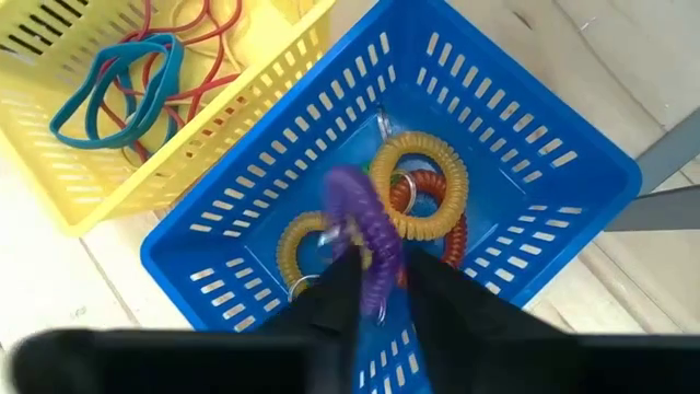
To push the yellow basket @ x=93, y=189 off the nearer of the photo's left and right edges, which side of it do I poke, right or left?
A: left
B: right
B
Suppose someone pokes the yellow basket @ x=93, y=189 so it slides right in the picture; does it go toward the centre or away from the centre of the frame?
A: away from the centre
B: toward the centre
B
